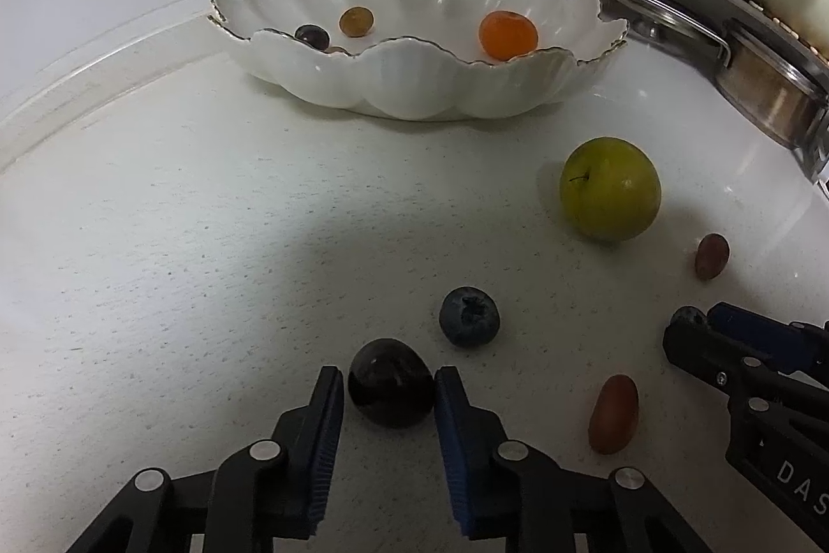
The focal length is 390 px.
In the OpenGL convention, where the camera looks down the negative z axis, which object has the more negative z value, the dark round fruit at [390, 384] or the orange fruit at [507, 36]? Answer: The orange fruit.
In image coordinates where y increases downward, which object has the smaller y value: the orange fruit at [507, 36] or the dark round fruit at [390, 384]? Answer: The orange fruit.
If the camera may only move in a straight line, which of the dark round fruit at [390, 384] or the orange fruit at [507, 36] is the shorter trip to bump? Answer: The dark round fruit.
If a gradient fades the image to black at its bottom edge, which of the green fruit at [609, 188] or the orange fruit at [507, 36] would be dimmed more? Answer: The green fruit.
